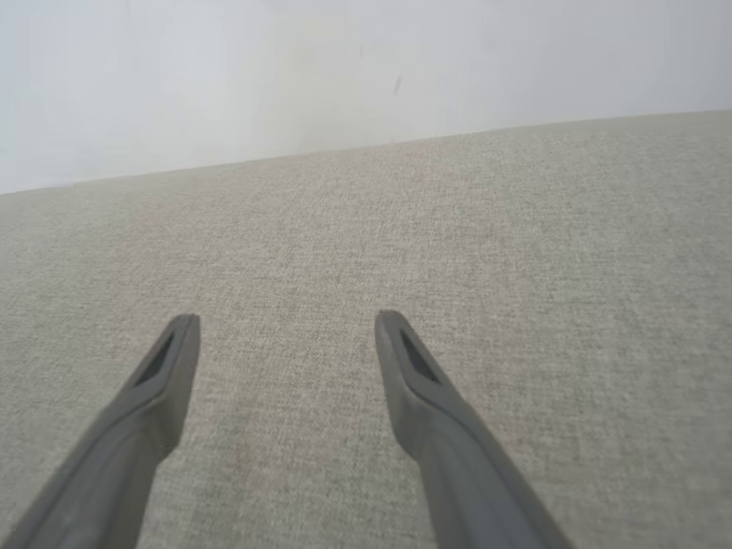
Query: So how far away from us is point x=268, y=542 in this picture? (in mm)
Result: 92 mm
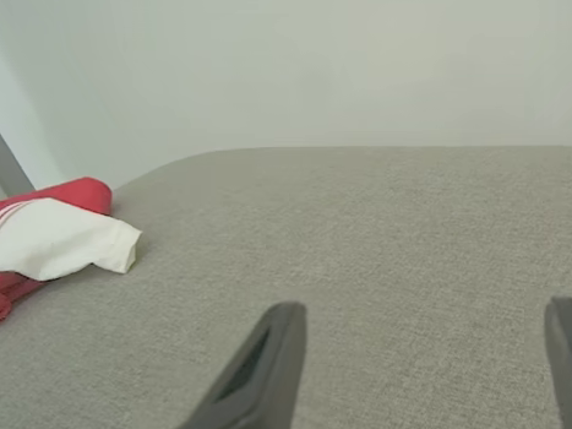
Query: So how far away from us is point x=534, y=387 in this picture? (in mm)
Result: 190 mm
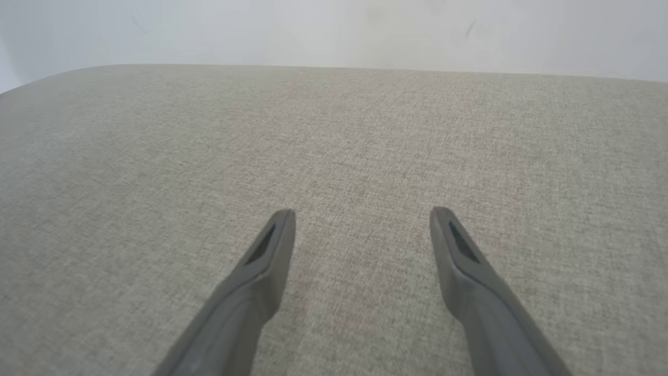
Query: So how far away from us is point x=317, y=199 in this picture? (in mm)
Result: 142 mm
